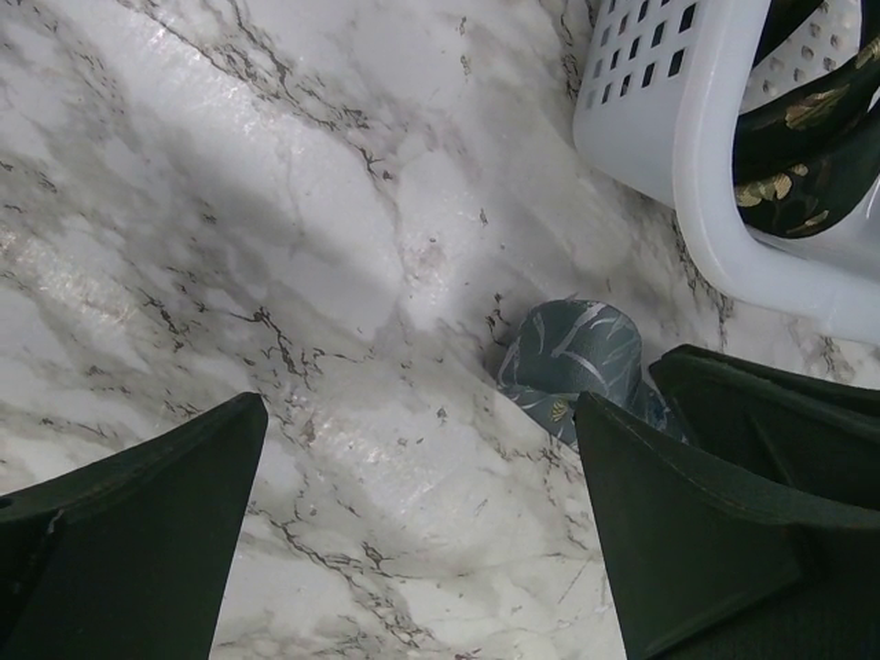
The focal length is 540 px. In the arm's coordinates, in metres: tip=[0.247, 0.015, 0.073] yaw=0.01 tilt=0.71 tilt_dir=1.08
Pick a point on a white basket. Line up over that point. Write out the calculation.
White basket: at (670, 81)
Going straight down, the gripper lands at: (363, 346)
Offset right in the image ≈ 0.061 m
Offset up in the image ≈ 0.084 m
Image right, in the arm's axes = (cos(yaw), sin(yaw)) = (cos(0.01), sin(0.01)) = (1.000, 0.010)
Image up, in the arm's axes = (-sin(yaw), cos(yaw)) = (-0.010, 1.000)
Move = offset right * image right + offset up * image up = 0.061 * (1.000, 0.010) + 0.084 * (-0.010, 1.000) = (0.060, 0.085) m
Goal = tip + move = (0.247, 0.015) + (0.060, 0.085) = (0.307, 0.100) m
Distance to move = sqrt(0.060^2 + 0.085^2) = 0.104 m
Lined up to begin with (within 0.02 m)? 0.104 >= 0.02, so no
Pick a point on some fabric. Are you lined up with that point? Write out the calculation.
Fabric: at (575, 347)
Going straight down, the gripper lands at: (363, 346)
Offset right in the image ≈ 0.063 m
Offset up in the image ≈ 0.005 m
Image right, in the arm's axes = (cos(yaw), sin(yaw)) = (cos(0.01), sin(0.01)) = (1.000, 0.010)
Image up, in the arm's axes = (-sin(yaw), cos(yaw)) = (-0.010, 1.000)
Move = offset right * image right + offset up * image up = 0.063 * (1.000, 0.010) + 0.005 * (-0.010, 1.000) = (0.063, 0.006) m
Goal = tip + move = (0.247, 0.015) + (0.063, 0.006) = (0.310, 0.021) m
Distance to move = sqrt(0.063^2 + 0.006^2) = 0.063 m
Lined up (within 0.02 m)? 0.063 >= 0.02, so no
